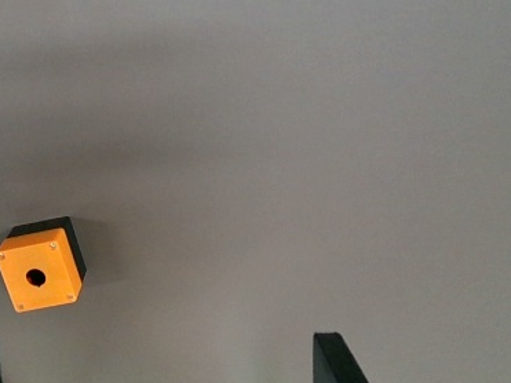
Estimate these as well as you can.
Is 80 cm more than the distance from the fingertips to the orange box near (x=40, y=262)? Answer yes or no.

Yes.

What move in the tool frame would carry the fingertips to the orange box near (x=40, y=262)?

14.8 cm left / 11.0 cm down / 40.1 cm forward.

